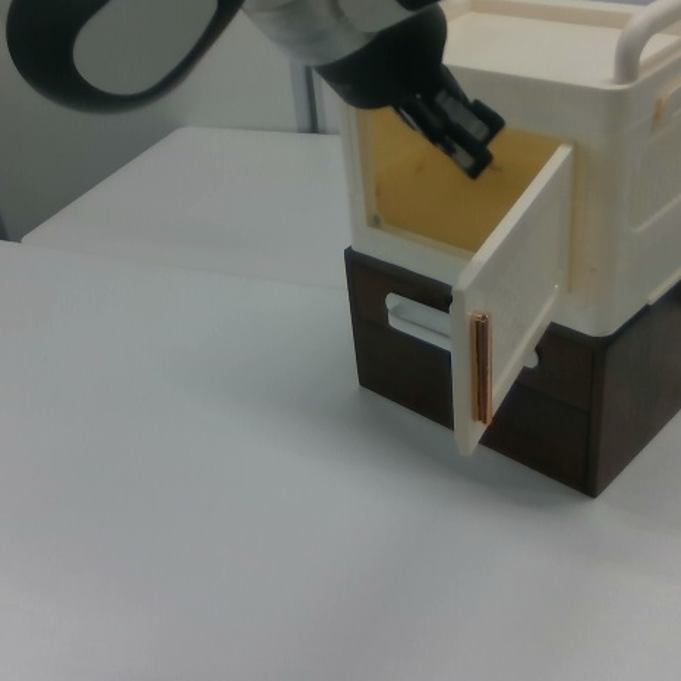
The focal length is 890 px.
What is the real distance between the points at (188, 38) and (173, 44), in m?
0.007
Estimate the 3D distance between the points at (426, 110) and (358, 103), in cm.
4.1
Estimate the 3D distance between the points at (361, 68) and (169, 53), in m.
0.120
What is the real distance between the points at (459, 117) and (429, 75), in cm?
3.3
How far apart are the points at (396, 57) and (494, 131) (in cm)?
7.8
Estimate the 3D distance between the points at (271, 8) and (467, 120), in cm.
14.1
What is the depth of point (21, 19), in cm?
38.3
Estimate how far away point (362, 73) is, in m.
0.480
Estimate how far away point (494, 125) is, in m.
0.508
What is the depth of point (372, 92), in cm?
49.3
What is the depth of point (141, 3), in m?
0.376
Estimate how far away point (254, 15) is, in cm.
44.4
